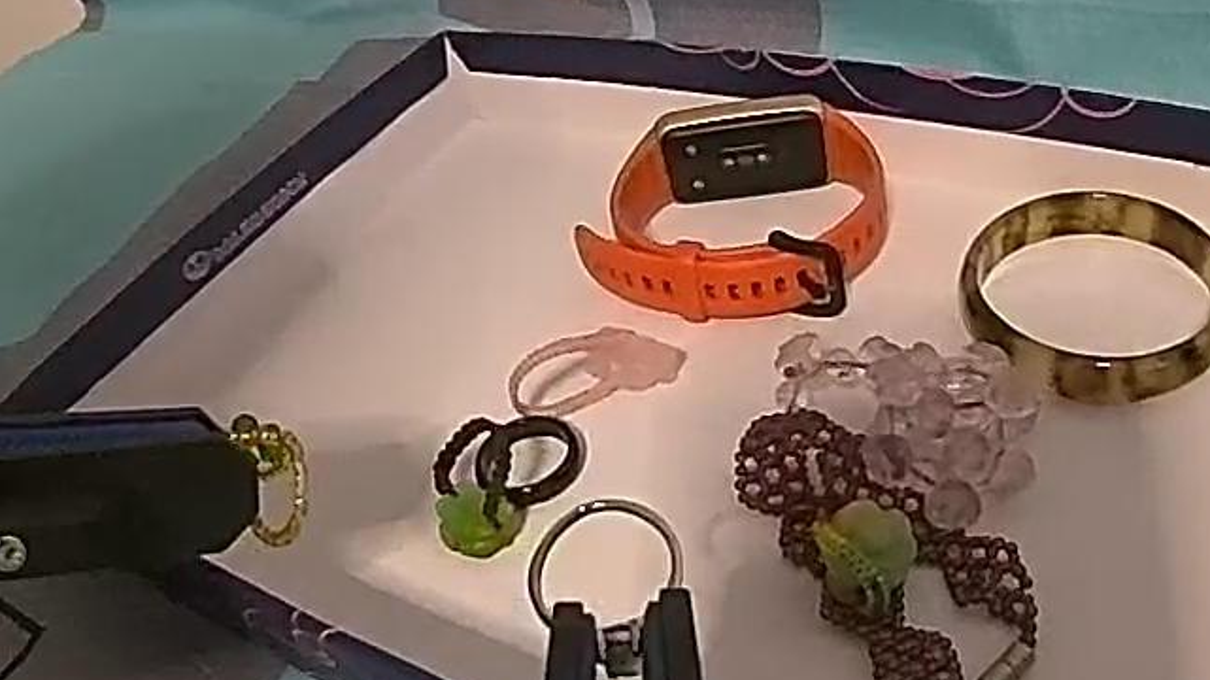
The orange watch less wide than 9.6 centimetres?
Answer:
yes
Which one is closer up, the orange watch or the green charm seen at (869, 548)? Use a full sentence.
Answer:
Comparing the orange watch with the green charm seen at (869, 548), the nearer to the camera is the green charm.
